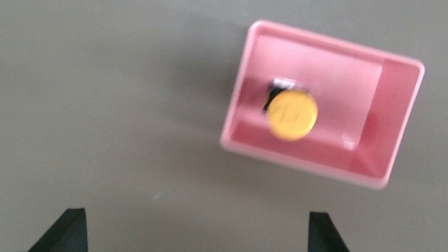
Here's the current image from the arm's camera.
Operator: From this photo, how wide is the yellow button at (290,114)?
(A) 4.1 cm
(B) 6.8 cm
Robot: (A) 4.1 cm
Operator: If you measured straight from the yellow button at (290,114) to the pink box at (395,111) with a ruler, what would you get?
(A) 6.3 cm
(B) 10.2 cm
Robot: (B) 10.2 cm
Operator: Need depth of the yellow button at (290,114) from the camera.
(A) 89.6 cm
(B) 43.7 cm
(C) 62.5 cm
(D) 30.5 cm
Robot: (D) 30.5 cm
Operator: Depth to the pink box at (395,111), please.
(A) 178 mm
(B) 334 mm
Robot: (B) 334 mm
